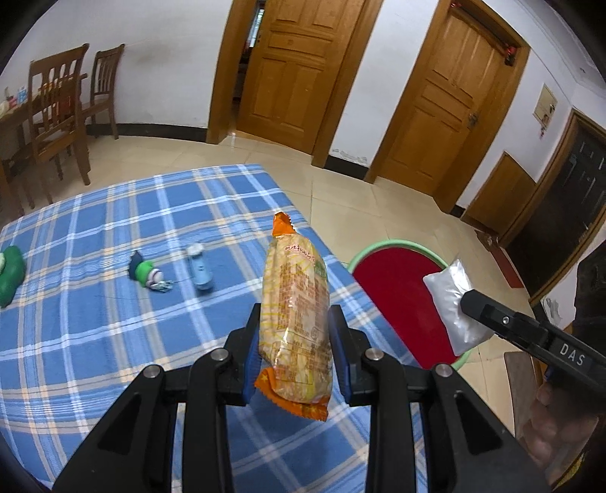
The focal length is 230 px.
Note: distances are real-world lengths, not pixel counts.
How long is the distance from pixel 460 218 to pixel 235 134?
7.736ft

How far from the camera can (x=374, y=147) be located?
1.623m

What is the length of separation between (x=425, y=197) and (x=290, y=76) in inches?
66.28

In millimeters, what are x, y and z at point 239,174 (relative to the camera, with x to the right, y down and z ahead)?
(-106, -132, 379)

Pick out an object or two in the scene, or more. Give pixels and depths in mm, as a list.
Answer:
- checked table (114,303): 172 mm

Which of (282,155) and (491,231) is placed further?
(491,231)

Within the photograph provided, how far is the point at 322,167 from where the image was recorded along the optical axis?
1.770 metres

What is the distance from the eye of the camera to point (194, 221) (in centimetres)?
27.5

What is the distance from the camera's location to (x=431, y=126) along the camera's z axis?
159.7 centimetres

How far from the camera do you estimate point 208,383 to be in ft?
0.197

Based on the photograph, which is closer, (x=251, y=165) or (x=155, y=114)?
(x=251, y=165)

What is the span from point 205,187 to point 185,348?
24.6 cm

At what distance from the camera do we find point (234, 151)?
5.400ft

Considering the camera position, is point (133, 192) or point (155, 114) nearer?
point (133, 192)

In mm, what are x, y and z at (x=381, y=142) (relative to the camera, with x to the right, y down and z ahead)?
(628, -839, 1584)

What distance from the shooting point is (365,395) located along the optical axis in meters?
0.063

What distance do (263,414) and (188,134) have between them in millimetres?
2027

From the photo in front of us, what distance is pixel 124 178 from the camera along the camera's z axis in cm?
113.4
